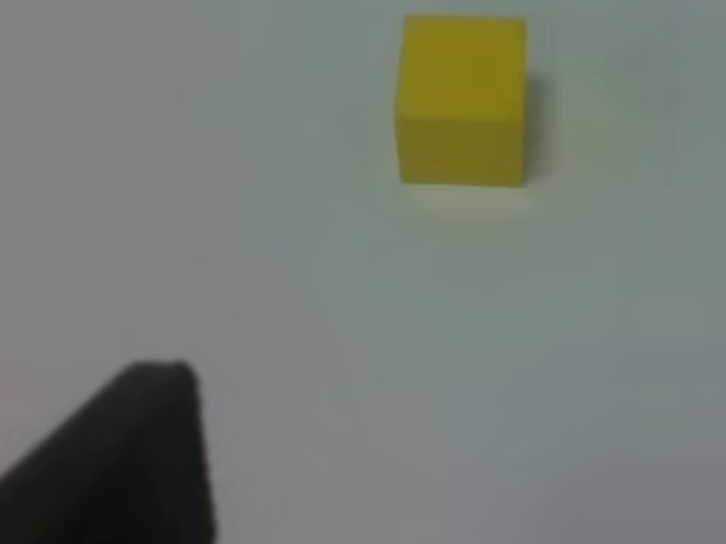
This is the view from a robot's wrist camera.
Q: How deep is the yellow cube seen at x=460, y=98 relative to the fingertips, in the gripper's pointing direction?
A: Roughly 25.3 centimeters.
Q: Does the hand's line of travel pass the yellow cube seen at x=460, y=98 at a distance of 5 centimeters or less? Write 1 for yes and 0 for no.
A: 0
